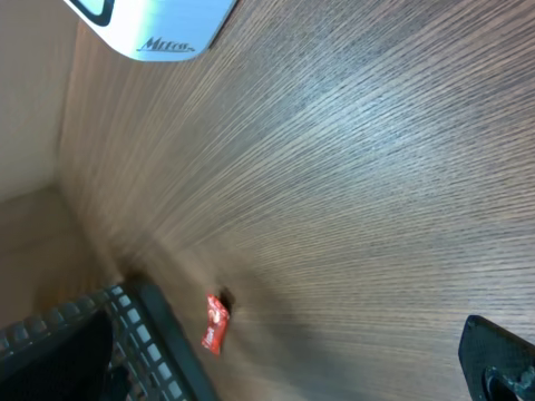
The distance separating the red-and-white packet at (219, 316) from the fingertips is fourteen inches.
